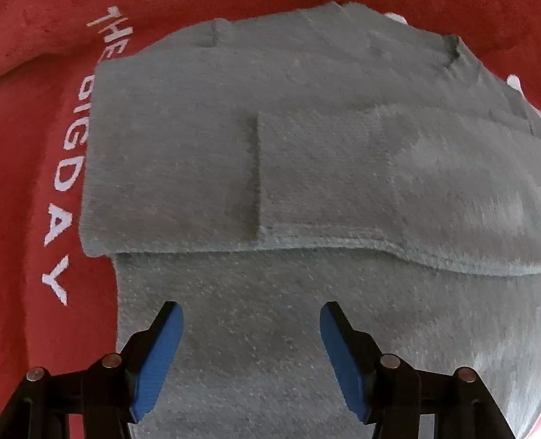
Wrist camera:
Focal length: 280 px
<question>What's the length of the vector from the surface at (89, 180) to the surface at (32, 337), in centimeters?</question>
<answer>Just about 13.6 centimeters.</answer>
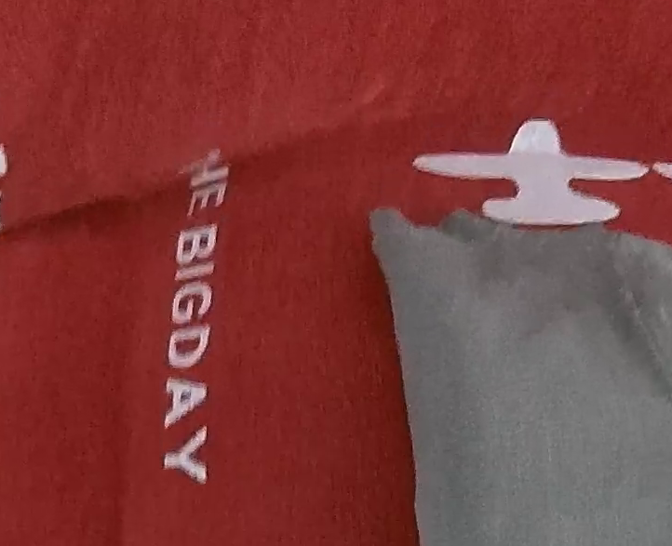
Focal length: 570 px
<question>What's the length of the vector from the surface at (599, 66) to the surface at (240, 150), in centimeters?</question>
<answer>Just about 25.7 centimeters.</answer>
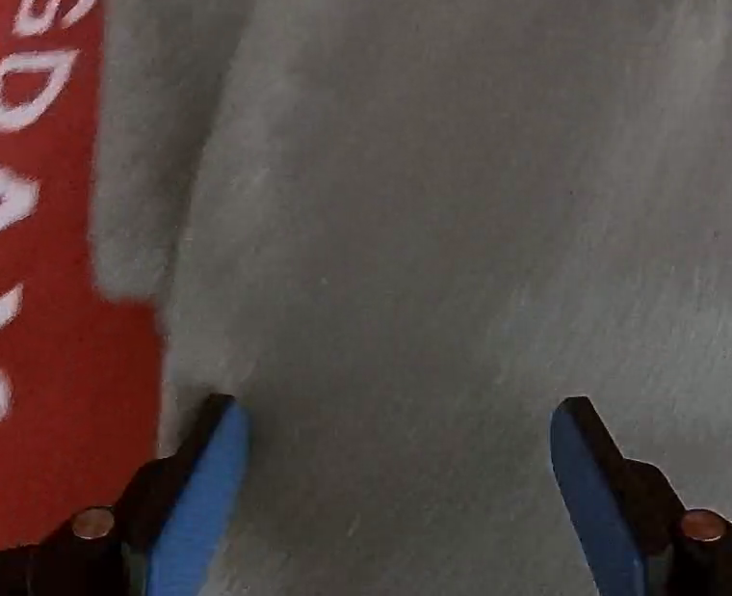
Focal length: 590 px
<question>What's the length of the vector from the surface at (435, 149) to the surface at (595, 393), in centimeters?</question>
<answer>Just about 6.6 centimeters.</answer>
